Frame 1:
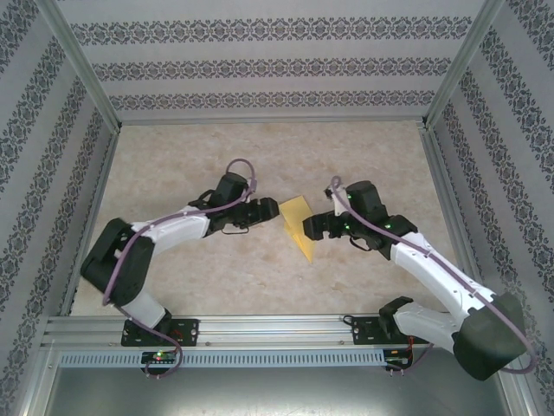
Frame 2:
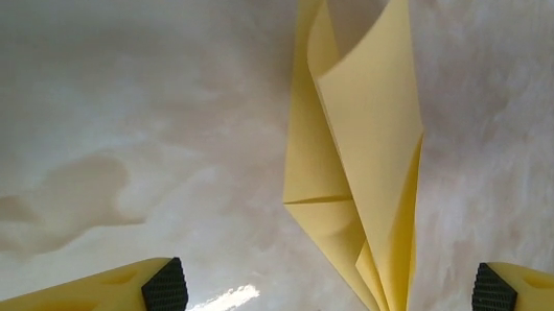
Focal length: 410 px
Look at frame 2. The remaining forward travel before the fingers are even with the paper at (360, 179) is seven centimetres.
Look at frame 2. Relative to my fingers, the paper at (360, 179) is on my right.
